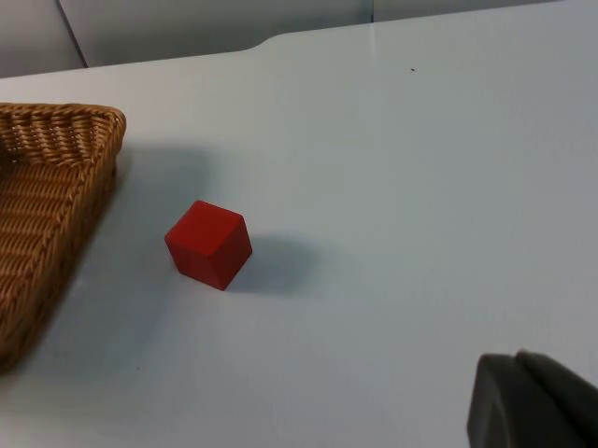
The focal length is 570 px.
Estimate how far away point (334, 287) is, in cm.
48.7
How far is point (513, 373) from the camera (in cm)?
10.6
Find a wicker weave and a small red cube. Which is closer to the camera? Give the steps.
Wicker weave: at (59, 149), depth ≈ 60.3 cm
Small red cube: at (208, 245), depth ≈ 46.7 cm
Comparison: 46.7 < 60.3
Closer to the camera: small red cube
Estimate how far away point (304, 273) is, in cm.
50.1
